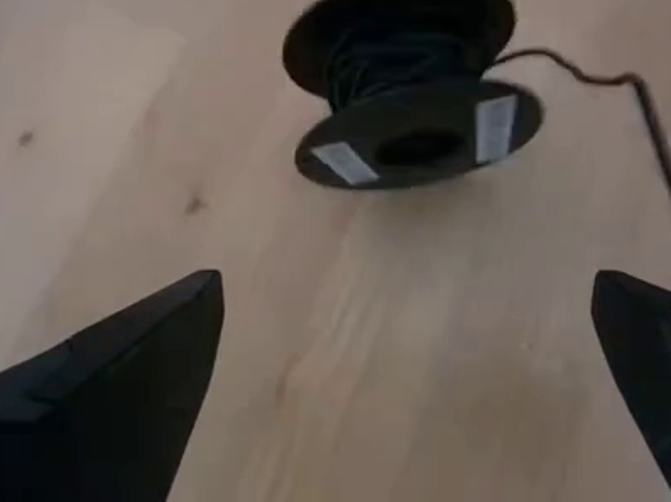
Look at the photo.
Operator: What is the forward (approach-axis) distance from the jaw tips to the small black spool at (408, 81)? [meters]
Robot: 0.040 metres
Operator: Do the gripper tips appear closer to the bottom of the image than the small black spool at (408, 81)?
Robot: yes
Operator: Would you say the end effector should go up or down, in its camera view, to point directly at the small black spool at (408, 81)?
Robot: up
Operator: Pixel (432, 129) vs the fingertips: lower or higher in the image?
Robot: higher
